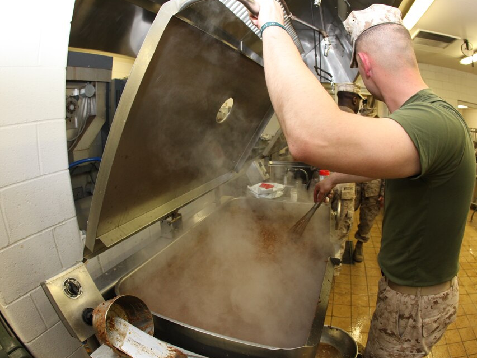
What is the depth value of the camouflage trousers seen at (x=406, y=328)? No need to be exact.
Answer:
I'd estimate 110 centimeters.
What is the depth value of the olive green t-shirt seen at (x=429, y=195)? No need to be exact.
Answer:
I'd estimate 93 centimeters.
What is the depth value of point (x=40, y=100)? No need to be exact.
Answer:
I'd estimate 97 centimeters.
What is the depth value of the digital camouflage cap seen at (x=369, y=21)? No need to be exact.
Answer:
I'd estimate 95 centimeters.
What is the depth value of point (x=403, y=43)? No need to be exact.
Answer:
I'd estimate 92 centimeters.
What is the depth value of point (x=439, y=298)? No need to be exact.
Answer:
I'd estimate 107 centimeters.
